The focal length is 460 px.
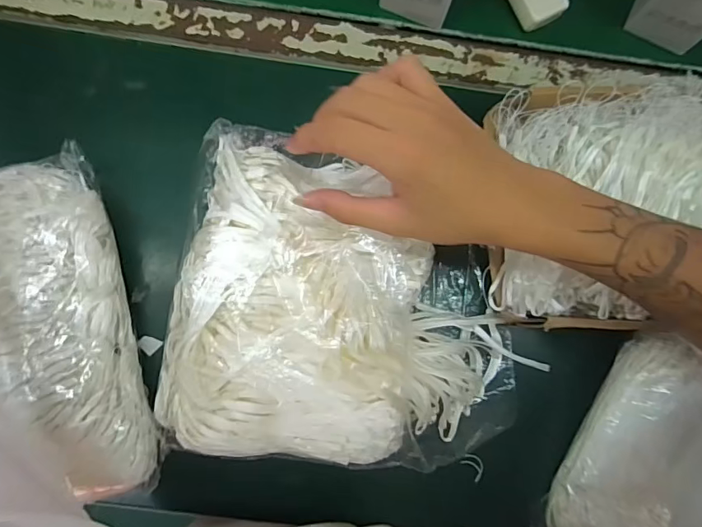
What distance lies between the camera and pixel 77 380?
0.338 meters

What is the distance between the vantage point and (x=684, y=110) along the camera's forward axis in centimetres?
36.6

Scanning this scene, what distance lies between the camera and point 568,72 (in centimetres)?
42.7

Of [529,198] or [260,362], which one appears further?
[260,362]

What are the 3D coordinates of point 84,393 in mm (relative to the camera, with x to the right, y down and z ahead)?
(-196, 95, 338)

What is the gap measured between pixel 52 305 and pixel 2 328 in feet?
0.115

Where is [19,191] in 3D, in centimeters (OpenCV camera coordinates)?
(-24.8, -5.4, 34.4)

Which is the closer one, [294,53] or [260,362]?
[260,362]

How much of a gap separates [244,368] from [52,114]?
287 millimetres

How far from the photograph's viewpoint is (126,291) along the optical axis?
0.387 metres

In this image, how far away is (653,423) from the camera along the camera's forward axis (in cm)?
35.1

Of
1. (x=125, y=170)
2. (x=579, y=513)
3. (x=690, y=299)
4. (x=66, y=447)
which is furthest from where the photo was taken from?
(x=125, y=170)

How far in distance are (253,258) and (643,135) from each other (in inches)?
12.81

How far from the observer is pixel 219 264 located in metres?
0.341

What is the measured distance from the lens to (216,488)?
40.4 cm

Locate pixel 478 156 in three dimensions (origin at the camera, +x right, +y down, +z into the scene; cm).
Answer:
(7.3, -6.2, 26.4)

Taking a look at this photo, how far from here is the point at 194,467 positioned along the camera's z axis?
1.321ft

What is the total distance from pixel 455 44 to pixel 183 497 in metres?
0.477

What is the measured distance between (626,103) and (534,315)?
192 mm

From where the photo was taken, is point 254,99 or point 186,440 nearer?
point 186,440

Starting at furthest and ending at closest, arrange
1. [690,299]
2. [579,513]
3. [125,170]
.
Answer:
[125,170] > [579,513] > [690,299]

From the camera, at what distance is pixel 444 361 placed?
1.243 feet

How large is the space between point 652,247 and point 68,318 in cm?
39.1
